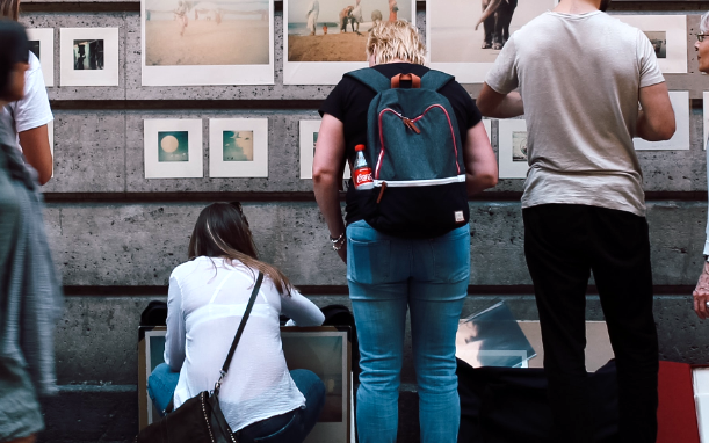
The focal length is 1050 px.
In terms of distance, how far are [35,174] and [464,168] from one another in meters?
1.58

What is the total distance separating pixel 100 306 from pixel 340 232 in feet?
5.15

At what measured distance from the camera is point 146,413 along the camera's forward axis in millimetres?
4337

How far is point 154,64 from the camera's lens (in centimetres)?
505

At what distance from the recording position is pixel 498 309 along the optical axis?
505 cm

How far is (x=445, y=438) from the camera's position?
3.93m

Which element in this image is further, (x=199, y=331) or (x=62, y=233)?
(x=62, y=233)

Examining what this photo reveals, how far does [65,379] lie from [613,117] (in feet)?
9.20

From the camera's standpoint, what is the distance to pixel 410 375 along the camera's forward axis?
5115 millimetres

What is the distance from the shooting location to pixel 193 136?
5056 mm

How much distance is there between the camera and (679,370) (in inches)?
191

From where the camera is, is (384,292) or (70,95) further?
(70,95)

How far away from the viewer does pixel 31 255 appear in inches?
115

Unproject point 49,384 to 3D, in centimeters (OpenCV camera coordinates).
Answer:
(-88, 47, 299)

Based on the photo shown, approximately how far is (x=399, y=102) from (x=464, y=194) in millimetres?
402

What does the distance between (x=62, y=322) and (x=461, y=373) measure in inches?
75.7

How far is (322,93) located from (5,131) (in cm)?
242

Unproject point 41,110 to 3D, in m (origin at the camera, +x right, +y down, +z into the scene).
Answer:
(-1.12, -0.39, 3.65)

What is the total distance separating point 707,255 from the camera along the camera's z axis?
4059 millimetres

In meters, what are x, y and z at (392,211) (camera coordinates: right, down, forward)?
(0.13, -0.04, 3.70)

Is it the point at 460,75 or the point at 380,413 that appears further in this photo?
the point at 460,75
